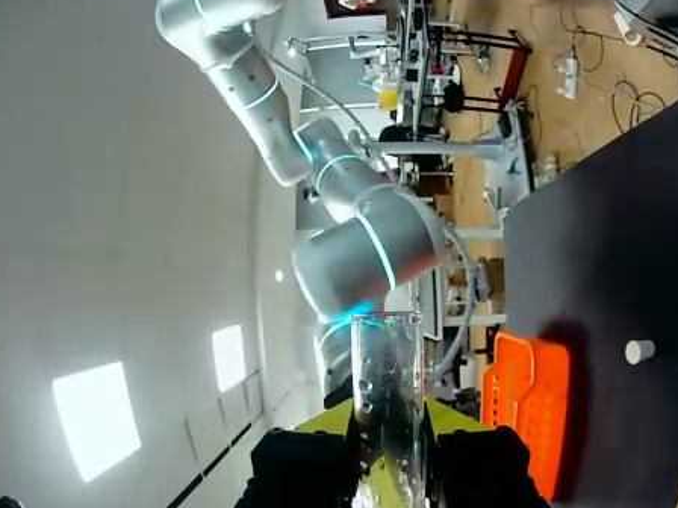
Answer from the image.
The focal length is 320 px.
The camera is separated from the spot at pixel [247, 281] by 3.72 metres.
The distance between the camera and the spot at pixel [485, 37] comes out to 1.66 metres.
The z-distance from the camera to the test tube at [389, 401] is 0.09 metres.
